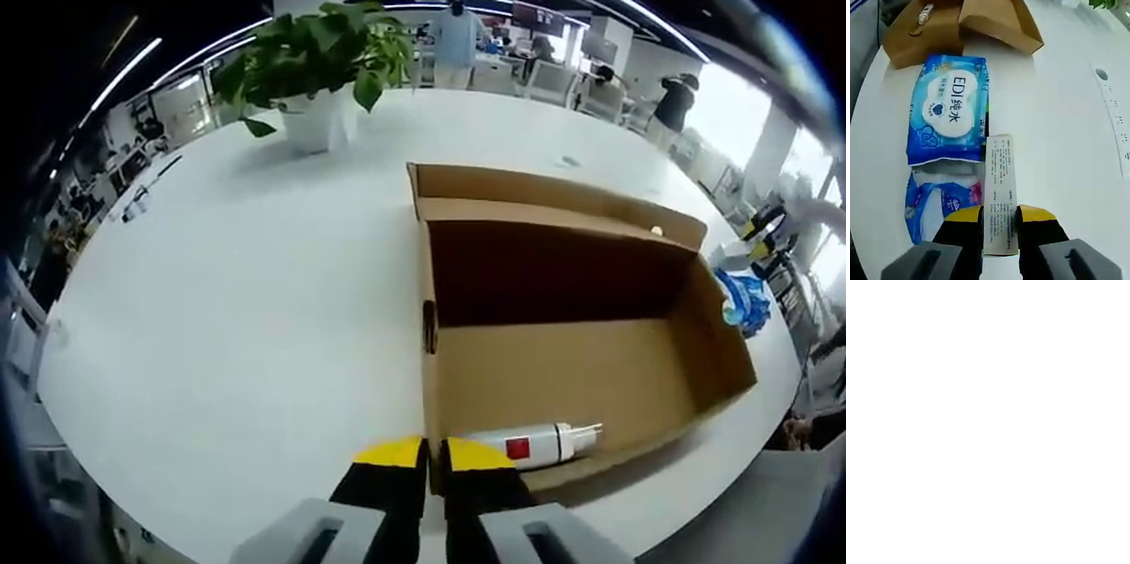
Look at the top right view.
[request] Please report the distance between the lens and the blue tissue pack at pixel (936,207).
[reply] 147 millimeters
[request] Let me know the depth of the surface at (1129,162).
[reply] 220 millimeters
[request] Is the surface at (996,202) further away from the camera than the surface at (961,181)? Reply YES or NO.
[reply] NO
[request] Could you check which is nearer to the camera, the surface at (1016,14) or the surface at (911,214)?
[reply] the surface at (911,214)
[request] Estimate depth: the surface at (984,134).
[reply] 190 millimeters
